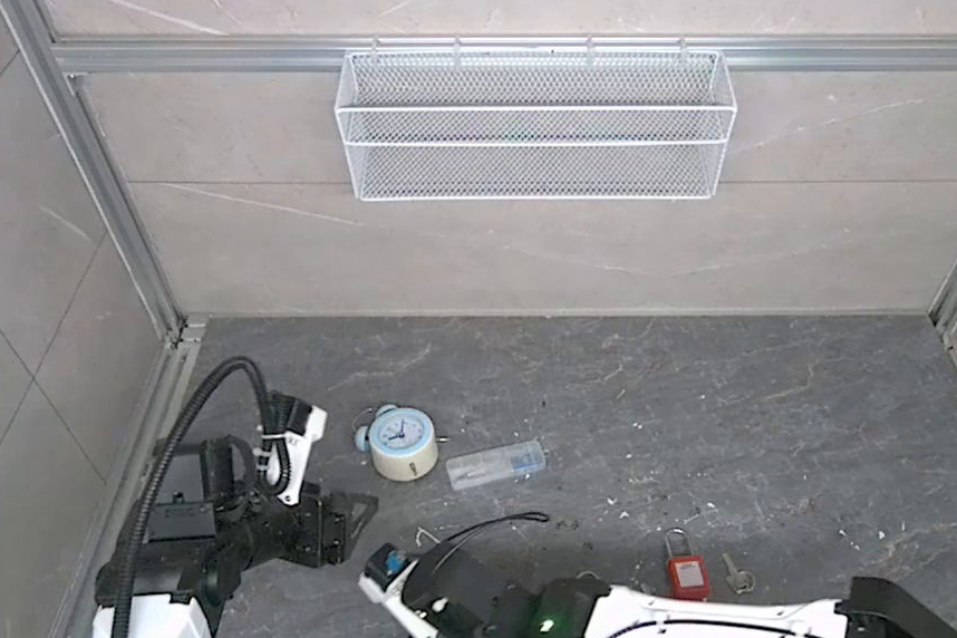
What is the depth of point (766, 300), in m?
1.26
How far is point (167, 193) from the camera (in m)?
1.10
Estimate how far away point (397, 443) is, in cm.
103.6
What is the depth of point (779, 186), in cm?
108.8
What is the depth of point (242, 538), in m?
0.66
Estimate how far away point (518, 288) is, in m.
1.24
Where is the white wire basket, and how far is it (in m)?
(408, 143), 1.012 m
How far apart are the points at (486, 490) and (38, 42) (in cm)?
72.7
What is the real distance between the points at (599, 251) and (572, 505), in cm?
38.4
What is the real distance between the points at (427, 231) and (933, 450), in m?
0.75
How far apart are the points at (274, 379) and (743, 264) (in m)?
0.71
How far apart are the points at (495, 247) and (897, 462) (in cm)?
62.2
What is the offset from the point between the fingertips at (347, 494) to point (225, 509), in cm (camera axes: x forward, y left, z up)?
-16.2, 6.3, 1.0
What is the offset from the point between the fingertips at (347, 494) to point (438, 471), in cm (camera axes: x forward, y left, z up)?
23.5, -6.8, 0.0
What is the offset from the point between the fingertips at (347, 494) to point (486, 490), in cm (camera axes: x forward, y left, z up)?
22.5, -13.1, -2.4
